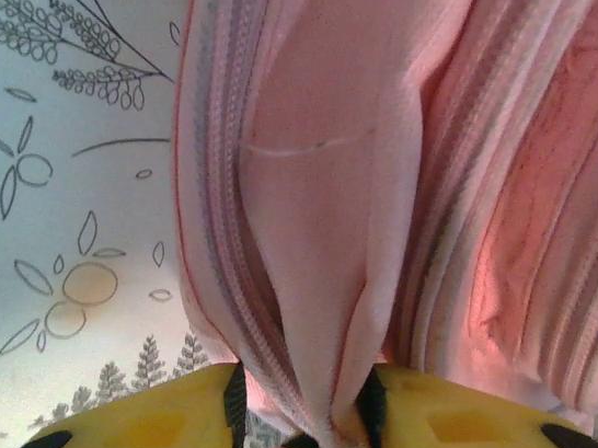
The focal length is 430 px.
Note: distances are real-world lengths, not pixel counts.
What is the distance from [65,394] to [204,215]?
0.063 m

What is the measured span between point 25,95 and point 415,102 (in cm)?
7.5

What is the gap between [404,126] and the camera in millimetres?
69

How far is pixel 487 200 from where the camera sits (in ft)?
0.256

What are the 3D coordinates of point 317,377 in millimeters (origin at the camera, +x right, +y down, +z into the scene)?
(4, 30, 82)

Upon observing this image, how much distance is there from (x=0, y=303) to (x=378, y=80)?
90mm

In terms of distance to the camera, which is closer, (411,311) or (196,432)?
(196,432)

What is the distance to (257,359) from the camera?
3.65 inches

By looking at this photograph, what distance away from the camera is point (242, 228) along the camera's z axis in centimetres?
9.0

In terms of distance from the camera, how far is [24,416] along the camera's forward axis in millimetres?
101

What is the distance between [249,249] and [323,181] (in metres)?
0.024

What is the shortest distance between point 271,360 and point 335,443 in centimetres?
2.1

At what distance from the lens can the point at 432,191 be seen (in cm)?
7.8

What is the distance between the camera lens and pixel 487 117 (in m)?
0.070

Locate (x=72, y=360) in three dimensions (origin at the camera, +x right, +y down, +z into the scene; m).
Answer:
(-0.056, 0.034, 0.105)

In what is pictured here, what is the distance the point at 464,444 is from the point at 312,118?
58mm

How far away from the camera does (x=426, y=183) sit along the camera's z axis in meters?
0.078

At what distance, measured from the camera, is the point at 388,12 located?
68 millimetres

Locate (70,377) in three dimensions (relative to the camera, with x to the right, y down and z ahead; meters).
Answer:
(-0.058, 0.039, 0.106)

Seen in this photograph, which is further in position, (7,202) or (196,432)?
(7,202)
